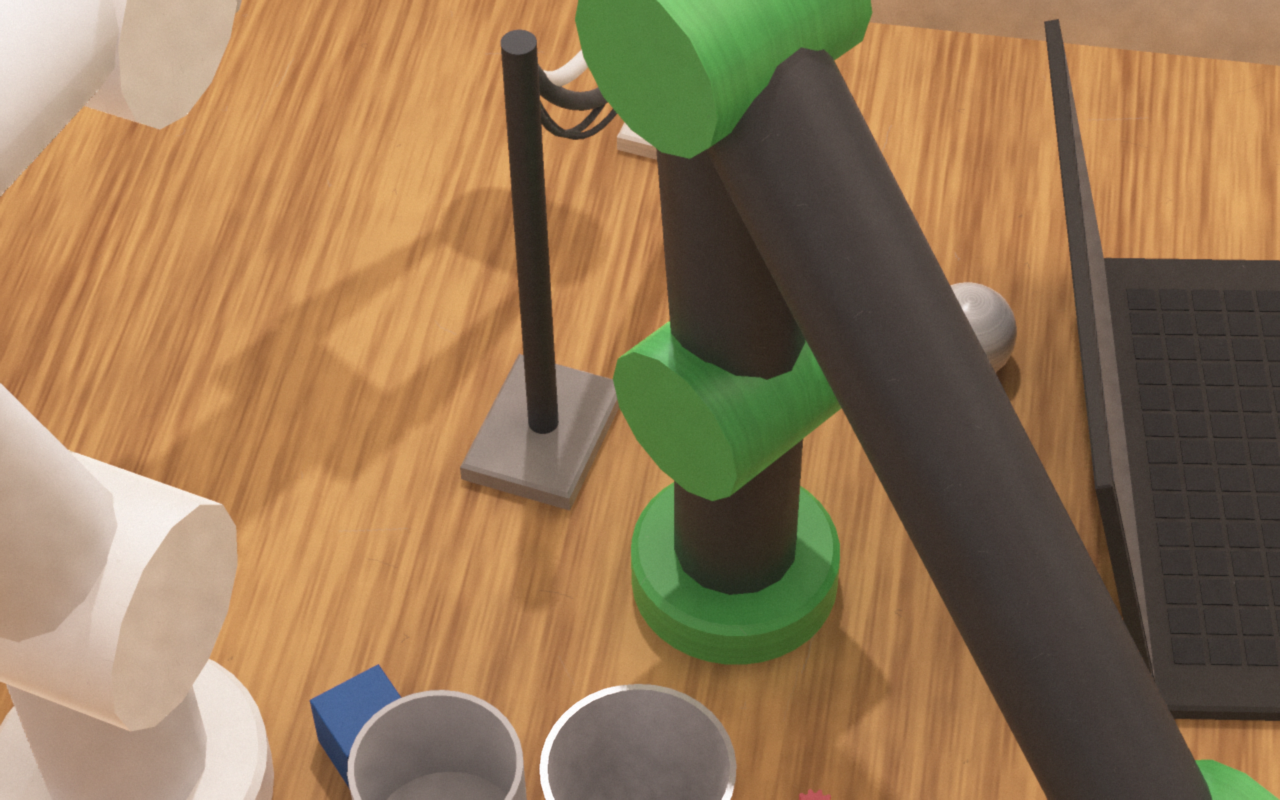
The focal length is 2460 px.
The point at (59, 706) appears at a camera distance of one hundred twelve centimetres.
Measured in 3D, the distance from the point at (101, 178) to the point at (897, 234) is sixty-eight centimetres.
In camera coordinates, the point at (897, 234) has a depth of one hundred three centimetres.
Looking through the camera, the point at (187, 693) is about one hundred eighteen centimetres away.
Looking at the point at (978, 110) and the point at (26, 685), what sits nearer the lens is the point at (26, 685).
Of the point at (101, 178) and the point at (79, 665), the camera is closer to the point at (79, 665).
